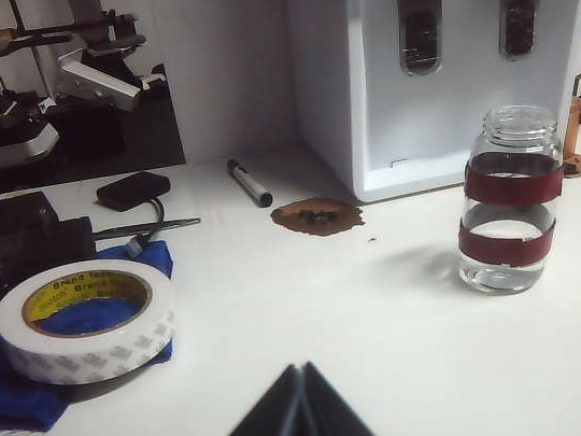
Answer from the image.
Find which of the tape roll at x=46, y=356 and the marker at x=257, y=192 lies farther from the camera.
the marker
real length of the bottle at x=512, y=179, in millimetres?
~138 mm
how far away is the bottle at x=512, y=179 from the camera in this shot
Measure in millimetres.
~328 mm
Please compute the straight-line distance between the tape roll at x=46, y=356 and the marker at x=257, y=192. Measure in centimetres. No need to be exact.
~32 cm
